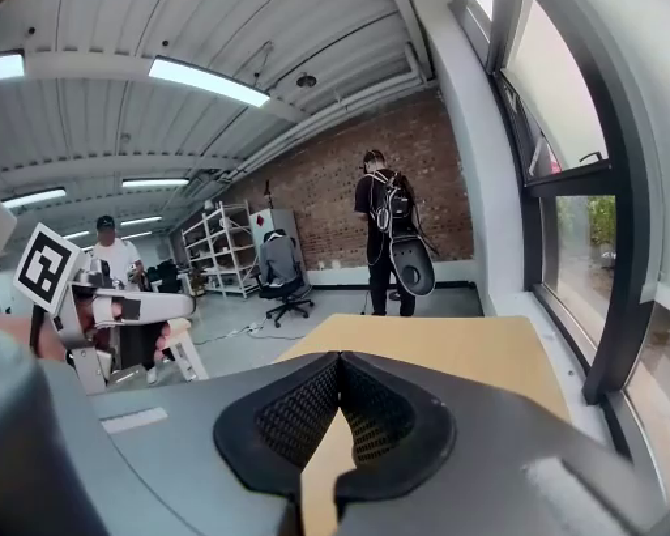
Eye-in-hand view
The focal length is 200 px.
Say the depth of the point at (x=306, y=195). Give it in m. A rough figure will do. 3.1 m.
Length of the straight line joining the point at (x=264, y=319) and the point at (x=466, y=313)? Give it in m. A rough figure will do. 2.5 m.
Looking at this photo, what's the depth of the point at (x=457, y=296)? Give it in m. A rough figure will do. 2.0 m.
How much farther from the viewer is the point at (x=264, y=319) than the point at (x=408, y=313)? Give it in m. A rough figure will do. 1.0 m.
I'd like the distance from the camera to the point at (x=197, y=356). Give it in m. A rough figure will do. 0.8 m.
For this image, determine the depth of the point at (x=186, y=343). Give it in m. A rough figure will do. 0.8 m.
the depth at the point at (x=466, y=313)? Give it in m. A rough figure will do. 1.7 m.
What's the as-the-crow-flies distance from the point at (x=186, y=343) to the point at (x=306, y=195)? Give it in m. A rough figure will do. 2.8 m.
